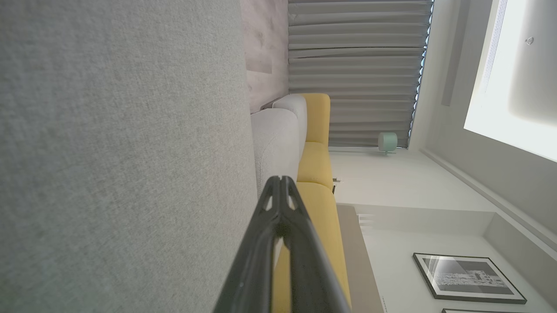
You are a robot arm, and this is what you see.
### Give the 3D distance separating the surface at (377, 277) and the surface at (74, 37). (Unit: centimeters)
About 193.1 centimeters, straight-line.

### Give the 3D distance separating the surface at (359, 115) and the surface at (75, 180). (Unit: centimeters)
About 382.9 centimeters, straight-line.

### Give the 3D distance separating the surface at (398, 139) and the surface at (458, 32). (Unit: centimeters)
About 166.4 centimeters, straight-line.

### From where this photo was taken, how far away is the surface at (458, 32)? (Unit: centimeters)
275.7 centimeters, roughly.

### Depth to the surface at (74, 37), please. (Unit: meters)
Around 0.098 meters.

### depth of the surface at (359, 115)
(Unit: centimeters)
Depth: 354.3 centimeters.

